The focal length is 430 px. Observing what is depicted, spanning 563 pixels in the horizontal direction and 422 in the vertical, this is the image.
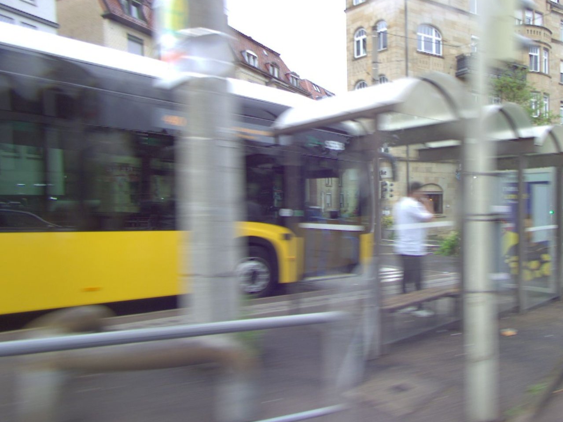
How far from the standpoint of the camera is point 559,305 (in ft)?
18.9

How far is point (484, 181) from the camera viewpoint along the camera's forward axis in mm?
2784

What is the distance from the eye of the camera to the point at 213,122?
3.61 m

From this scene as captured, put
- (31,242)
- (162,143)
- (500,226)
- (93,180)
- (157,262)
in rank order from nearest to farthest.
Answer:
(500,226), (162,143), (31,242), (93,180), (157,262)

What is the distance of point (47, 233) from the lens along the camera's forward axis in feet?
16.8

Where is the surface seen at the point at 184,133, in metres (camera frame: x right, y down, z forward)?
(-0.78, -0.60, 3.63)

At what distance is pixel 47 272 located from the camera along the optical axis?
203 inches

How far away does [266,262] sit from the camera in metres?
6.98

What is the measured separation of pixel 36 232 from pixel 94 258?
0.66m

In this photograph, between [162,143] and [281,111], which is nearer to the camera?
[162,143]

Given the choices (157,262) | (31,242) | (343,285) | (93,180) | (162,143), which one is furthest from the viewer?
(343,285)

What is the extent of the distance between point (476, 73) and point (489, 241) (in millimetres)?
1064

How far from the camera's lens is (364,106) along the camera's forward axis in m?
3.96

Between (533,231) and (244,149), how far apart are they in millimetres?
4826

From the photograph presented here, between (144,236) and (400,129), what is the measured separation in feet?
11.6

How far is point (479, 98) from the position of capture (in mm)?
2709

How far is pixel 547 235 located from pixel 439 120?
3.37 metres

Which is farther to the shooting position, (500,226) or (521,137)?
(521,137)

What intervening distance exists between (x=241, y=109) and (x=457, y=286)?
3.13m

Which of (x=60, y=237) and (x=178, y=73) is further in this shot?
(x=60, y=237)

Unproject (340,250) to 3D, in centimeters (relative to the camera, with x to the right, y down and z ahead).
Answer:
(111, 70, 799)

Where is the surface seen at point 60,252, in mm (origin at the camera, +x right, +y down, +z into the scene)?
(-2493, 456, 5219)

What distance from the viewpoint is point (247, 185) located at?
3.68 m
